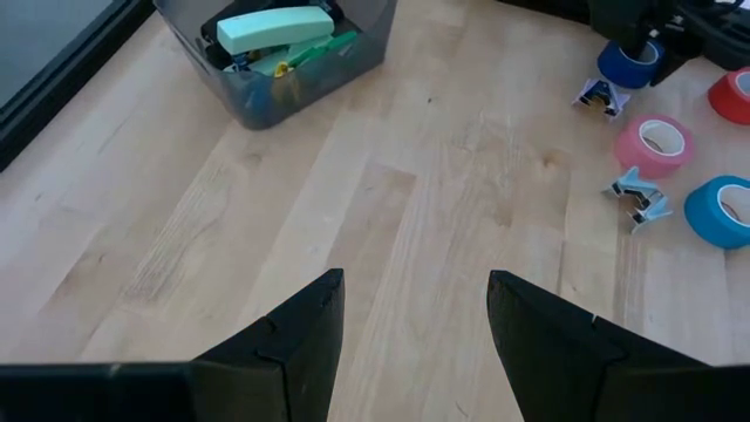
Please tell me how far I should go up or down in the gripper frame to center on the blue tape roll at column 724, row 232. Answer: down 6.9 cm
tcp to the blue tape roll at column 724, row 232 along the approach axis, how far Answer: 20.3 cm
